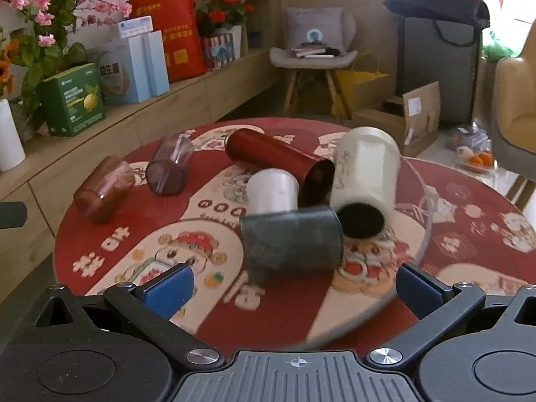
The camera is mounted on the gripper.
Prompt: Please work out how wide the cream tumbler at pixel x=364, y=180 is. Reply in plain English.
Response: The cream tumbler at pixel x=364, y=180: about 7.2 centimetres.

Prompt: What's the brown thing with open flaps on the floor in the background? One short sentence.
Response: It's an open cardboard box.

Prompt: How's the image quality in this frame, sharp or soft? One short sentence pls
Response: It's fairly soft and a bit grainy, with fine detail smeared.

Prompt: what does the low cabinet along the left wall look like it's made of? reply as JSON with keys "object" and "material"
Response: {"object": "low cabinet", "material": "wood or wood-look board"}

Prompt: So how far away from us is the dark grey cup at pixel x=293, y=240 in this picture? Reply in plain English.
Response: It's roughly 28.2 centimetres from the lens.

